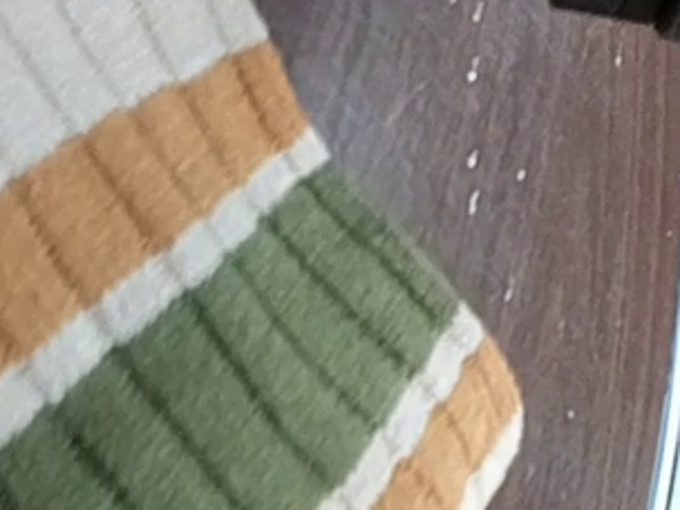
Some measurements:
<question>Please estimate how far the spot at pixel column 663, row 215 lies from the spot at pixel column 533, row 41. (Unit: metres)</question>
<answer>0.100 metres</answer>
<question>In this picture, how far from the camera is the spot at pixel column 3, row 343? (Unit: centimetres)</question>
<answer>7.9 centimetres</answer>
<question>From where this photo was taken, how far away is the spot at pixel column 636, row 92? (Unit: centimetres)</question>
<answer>24.8 centimetres</answer>
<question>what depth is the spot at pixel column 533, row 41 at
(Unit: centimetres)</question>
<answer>19.1 centimetres</answer>
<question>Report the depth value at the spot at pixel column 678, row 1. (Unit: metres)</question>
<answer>0.084 metres</answer>
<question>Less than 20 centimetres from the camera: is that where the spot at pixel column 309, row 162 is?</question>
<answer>yes</answer>
